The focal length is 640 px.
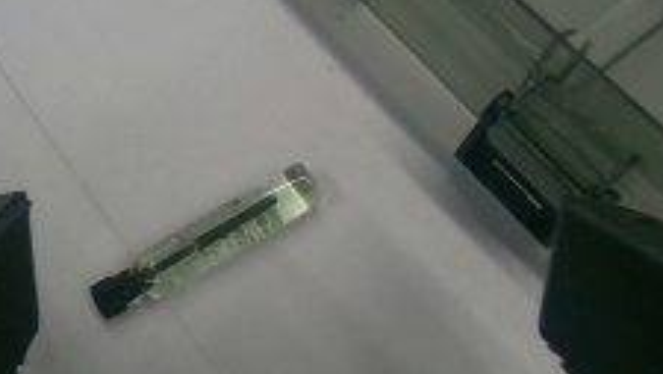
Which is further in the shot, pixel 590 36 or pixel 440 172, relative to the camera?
pixel 440 172

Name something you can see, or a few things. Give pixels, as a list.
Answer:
- small clear vial (210, 242)

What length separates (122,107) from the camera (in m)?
0.147

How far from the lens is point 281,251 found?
0.453 feet

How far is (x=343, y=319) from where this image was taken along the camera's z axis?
0.135 meters

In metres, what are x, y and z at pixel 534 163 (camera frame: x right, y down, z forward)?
(0.035, -0.004, 0.121)

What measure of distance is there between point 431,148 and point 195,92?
55 millimetres

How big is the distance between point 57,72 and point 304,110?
61 mm

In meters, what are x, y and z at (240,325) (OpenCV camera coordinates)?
(-0.019, 0.029, 0.133)

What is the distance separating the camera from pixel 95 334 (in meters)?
0.130

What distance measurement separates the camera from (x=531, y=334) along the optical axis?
136 mm

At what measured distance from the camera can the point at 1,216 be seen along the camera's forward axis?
82 mm

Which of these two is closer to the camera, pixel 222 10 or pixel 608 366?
pixel 608 366

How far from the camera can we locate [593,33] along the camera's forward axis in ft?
0.363

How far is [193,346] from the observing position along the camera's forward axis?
0.131 metres

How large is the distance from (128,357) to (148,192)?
0.120 ft

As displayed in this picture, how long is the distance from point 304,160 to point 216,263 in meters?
0.031
